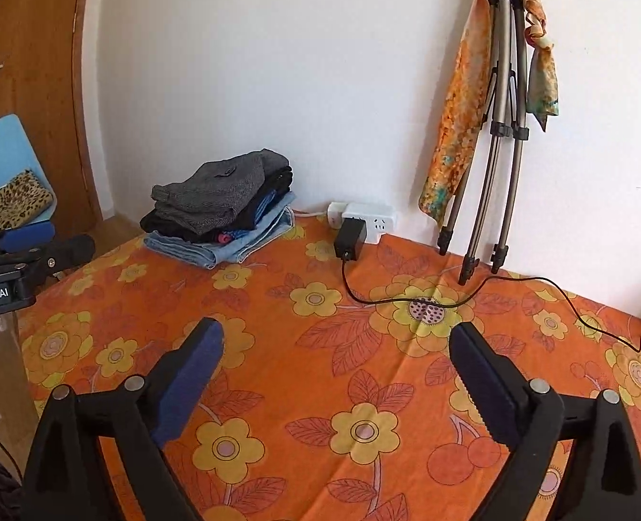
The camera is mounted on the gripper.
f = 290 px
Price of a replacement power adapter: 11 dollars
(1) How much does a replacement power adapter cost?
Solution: A replacement power adapter costs 11 dollars.
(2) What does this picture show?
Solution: Two black gripper fingers reach over an orange floral cloth with a stack of folded clothes, a black power adapter plugged into a white power outlet, and a tripod against a white wall.
(3) Which of these is closer to the viewer: the orange flowered bedspread located at (360, 426) or the black adapter located at (349, 238)?
Solution: The orange flowered bedspread
(4) In this picture, how far from the camera is the folded tripod located at (499, 130)?
Solution: Roughly 30.4 centimetres
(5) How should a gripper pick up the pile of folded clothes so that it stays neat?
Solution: Support it from underneath and keep it level.
